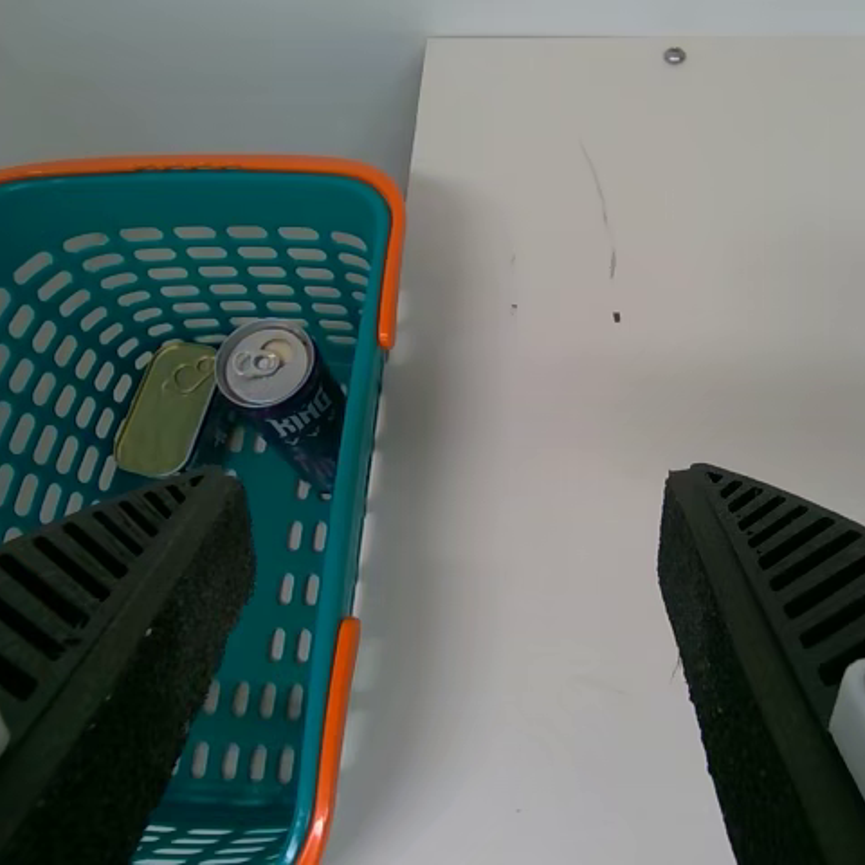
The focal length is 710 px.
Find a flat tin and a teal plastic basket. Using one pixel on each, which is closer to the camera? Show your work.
Flat tin: pixel (164, 413), depth ≈ 48.9 cm
Teal plastic basket: pixel (346, 523), depth ≈ 29.0 cm
Compare the depths: 29.0 < 48.9
Closer: teal plastic basket
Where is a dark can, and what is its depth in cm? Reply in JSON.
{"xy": [294, 406], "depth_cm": 37.7}
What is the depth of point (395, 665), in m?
0.330
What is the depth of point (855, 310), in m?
0.390
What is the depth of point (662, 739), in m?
0.312
